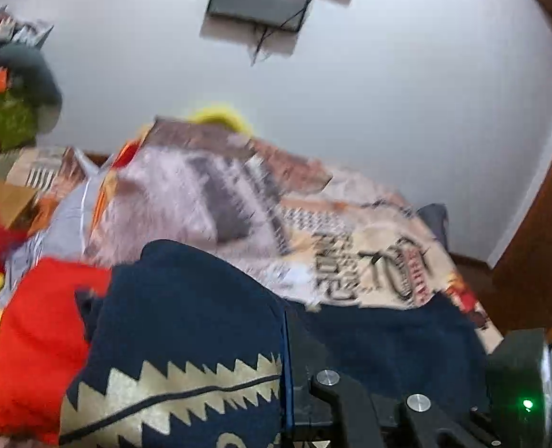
estimated depth of the spot at (361, 429) (cm): 5.6
the spot at (277, 114) camera depth (cm): 124.5
depth of the spot at (308, 196) (cm): 59.5
the spot at (388, 220) depth value (cm): 56.2
